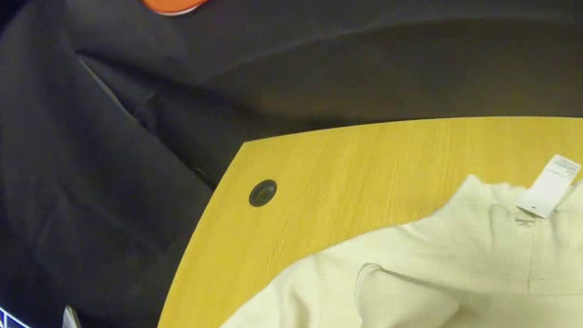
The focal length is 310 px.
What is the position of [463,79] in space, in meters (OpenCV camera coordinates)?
(0.214, -0.139, 0.337)

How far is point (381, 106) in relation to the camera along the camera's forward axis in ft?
1.45

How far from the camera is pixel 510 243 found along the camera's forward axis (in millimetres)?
216

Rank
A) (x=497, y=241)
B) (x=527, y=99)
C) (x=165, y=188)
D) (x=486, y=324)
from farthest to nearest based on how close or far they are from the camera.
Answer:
(x=165, y=188) > (x=527, y=99) > (x=497, y=241) > (x=486, y=324)

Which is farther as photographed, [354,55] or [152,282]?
[152,282]

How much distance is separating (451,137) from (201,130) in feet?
1.68

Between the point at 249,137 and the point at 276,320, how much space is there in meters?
0.43

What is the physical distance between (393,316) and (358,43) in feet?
1.18

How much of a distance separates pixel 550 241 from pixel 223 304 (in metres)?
0.41

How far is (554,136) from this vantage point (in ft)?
0.90

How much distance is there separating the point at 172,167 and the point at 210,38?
395mm

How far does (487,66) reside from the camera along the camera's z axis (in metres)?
0.30

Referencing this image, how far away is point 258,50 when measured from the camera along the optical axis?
1.396 ft

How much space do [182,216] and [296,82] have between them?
1.688 feet

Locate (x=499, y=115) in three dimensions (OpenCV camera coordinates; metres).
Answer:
(0.290, -0.096, 0.353)

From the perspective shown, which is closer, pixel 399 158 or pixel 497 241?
pixel 497 241

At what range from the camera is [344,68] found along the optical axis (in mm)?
408

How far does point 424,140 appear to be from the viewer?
1.271 ft

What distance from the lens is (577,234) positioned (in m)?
0.18

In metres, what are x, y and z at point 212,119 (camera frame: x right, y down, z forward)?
(-0.169, -0.108, 0.614)

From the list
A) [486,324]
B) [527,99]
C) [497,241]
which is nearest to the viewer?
[486,324]

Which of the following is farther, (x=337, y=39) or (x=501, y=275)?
(x=337, y=39)

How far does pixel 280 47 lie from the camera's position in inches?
16.10
